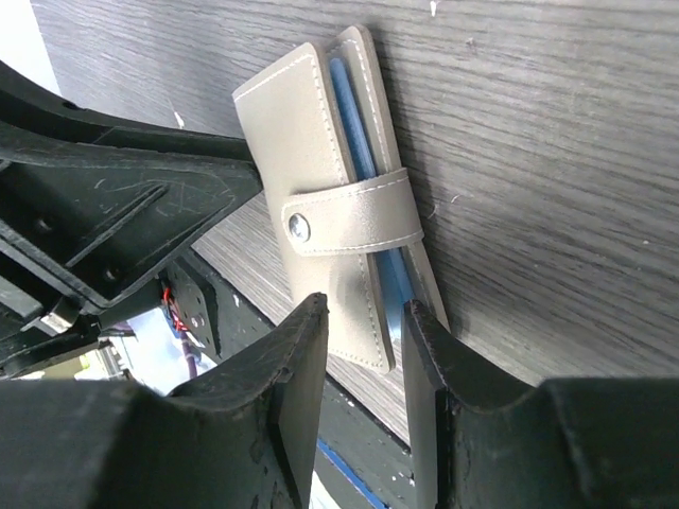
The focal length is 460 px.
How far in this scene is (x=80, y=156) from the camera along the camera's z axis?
0.167 meters

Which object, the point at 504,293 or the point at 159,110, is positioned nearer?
the point at 504,293

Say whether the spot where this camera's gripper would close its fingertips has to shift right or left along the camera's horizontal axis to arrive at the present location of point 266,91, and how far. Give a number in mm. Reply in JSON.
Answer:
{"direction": "left", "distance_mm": 32}

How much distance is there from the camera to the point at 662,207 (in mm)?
87

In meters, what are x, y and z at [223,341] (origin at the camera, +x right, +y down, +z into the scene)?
(-0.088, 0.067, 0.358)

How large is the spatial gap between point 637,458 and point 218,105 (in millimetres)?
228

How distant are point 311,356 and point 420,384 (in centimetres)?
3.1

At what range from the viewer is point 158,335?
55.3cm

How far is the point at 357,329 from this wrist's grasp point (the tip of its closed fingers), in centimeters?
1.0

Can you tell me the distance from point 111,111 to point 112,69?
0.048 m

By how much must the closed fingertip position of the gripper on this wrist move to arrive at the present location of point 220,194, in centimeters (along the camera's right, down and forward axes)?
(-5.5, -4.1, 3.7)

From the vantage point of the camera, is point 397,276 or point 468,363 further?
point 397,276

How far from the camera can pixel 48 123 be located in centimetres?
18.9

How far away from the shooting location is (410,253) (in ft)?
0.457

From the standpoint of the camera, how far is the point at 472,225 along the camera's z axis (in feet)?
0.418

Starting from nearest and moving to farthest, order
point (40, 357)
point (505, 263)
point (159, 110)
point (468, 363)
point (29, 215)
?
point (468, 363) < point (505, 263) < point (29, 215) < point (159, 110) < point (40, 357)

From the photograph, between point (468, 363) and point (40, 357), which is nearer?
point (468, 363)

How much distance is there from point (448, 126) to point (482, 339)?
0.217 ft

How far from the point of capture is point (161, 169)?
0.576 ft

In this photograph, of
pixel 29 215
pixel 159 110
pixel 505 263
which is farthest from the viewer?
pixel 159 110

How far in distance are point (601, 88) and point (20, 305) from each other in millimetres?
204

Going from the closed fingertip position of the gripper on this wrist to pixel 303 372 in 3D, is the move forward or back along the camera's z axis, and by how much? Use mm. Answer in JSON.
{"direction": "back", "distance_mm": 51}

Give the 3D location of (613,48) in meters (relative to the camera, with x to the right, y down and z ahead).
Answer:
(0.053, -0.040, 0.084)

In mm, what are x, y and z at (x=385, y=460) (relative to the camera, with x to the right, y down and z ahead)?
(23, 103, 226)

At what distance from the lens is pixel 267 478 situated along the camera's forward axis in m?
0.067

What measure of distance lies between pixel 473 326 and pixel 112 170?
0.138 metres

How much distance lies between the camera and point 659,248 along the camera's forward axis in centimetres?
9.0
